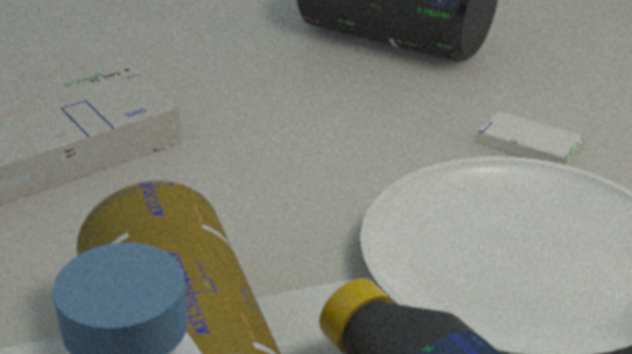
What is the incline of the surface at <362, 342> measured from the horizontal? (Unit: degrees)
56

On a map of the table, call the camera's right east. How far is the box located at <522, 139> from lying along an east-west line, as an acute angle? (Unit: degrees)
33

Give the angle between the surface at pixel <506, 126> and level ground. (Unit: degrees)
0

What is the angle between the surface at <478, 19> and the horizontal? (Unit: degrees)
90

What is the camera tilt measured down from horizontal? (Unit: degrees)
34

